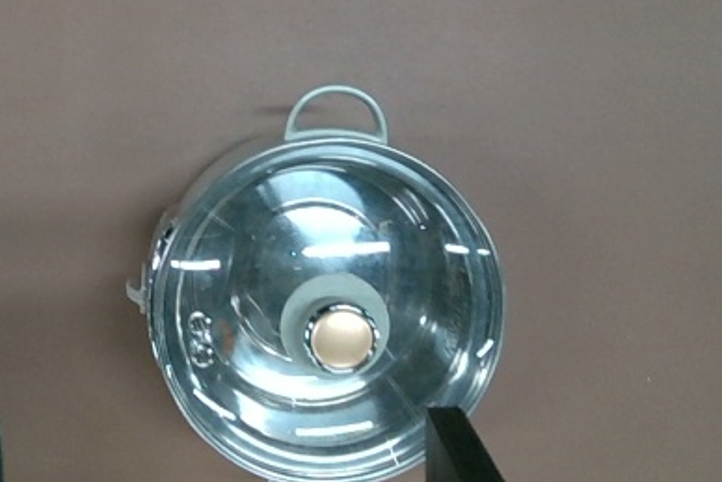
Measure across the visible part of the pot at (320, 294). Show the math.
Physical size ≈ 23.9 cm
Opposite edges: (191, 426), (453, 187)
Size in the image = √((453 − 191)² + (426 − 187)²) = 355 px
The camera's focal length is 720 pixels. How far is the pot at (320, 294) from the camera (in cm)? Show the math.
Depth = focal length × physical size ÷ size in the image = 720 × 23.9 ÷ 355 = 48.5 cm
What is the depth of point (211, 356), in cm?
48.5
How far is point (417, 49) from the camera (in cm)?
61.7
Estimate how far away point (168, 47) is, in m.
0.606
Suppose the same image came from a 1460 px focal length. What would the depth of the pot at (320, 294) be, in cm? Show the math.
Depth = focal length × physical size ÷ size in the image = 1460 × 23.9 ÷ 355 = 98.3 cm
